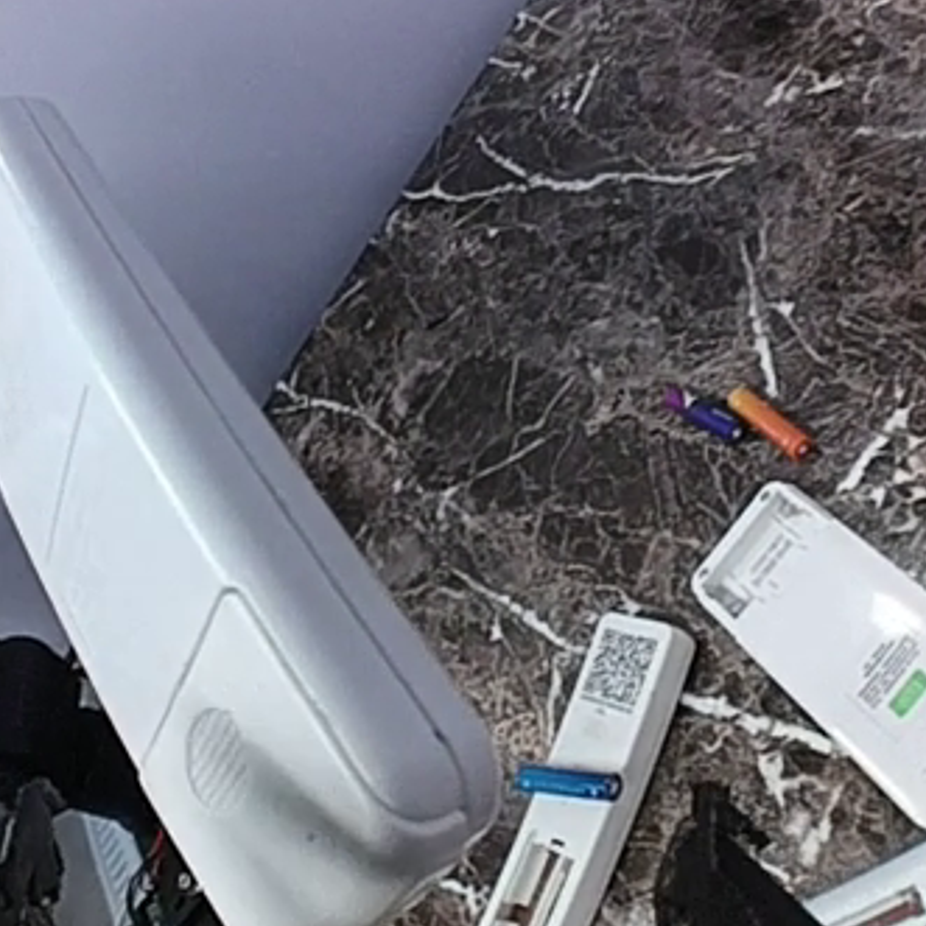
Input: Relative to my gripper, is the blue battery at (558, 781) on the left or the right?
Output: Right.
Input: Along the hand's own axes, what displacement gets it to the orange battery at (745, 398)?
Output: Right by 153 mm, down by 71 mm and forward by 259 mm.
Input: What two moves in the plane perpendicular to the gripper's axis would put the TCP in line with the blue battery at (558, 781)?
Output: Right by 72 mm and down by 177 mm.
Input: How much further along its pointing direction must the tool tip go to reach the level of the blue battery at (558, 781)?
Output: 164 mm.
